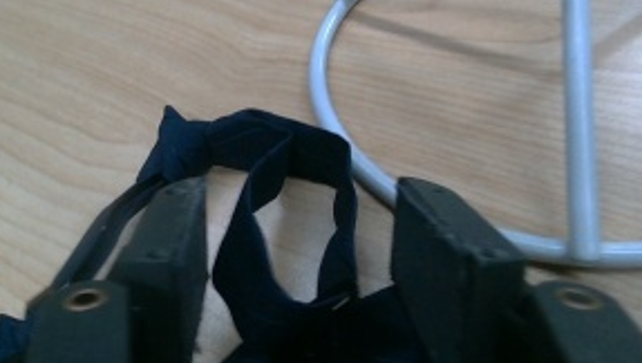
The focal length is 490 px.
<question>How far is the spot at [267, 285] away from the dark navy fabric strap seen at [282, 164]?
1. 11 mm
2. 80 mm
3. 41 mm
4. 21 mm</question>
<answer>3</answer>
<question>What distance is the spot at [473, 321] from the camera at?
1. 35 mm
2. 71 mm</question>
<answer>2</answer>
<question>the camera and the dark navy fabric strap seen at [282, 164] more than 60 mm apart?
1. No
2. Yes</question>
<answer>2</answer>
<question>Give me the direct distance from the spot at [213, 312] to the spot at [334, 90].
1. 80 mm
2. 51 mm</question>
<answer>1</answer>
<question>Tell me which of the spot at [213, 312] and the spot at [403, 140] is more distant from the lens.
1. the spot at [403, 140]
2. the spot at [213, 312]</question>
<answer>1</answer>
